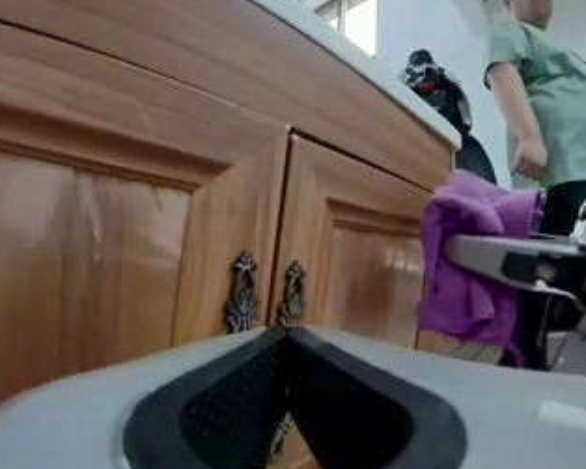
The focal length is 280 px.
<question>Looking at this photo, what's the depth of the cloth near (482, 212), in inches? Use a full sentence.</question>
<answer>Along the camera's viewing axis, the cloth near (482, 212) is 7.5 inches out.</answer>
<question>what is distance between the handles near (241, 299) and point (364, 363)
Answer in inches. Tell me briefly.</question>
<answer>Straight-line distance, the handles near (241, 299) to point (364, 363): 3.2 inches.</answer>
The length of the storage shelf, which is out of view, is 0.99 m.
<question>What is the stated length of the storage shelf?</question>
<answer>The stated length of the storage shelf is 0.99 m.</answer>
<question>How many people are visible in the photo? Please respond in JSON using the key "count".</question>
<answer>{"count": 1}</answer>
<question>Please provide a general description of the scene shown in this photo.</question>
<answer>The photo shows wooden cabinet doors with ornate dark metal handles beneath a pale countertop, viewed from a low angle behind a dark-fingered gripper. On the right, a purple cloth hangs at another mechanical gripper, and a person in a light green top stands in the background.</answer>
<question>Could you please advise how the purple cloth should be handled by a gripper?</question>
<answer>The purple cloth should be gripped firmly on a gathered fold and moved slowly so that it does not slip or snag.</answer>
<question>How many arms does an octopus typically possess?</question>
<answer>Eight arms</answer>
<question>Between the handles near (241, 299) and point (433, 38), which is nearer the lens? Use a full sentence.</question>
<answer>Of the two, point (433, 38) and the handles near (241, 299), the one nearest the camera is the handles near (241, 299).</answer>
<question>I want the depth gap: how far behind point (424, 154) is point (465, 27), in inches? Use a full sentence.</question>
<answer>The depth of point (465, 27) exceeds that of point (424, 154) by 67.0 inches.</answer>
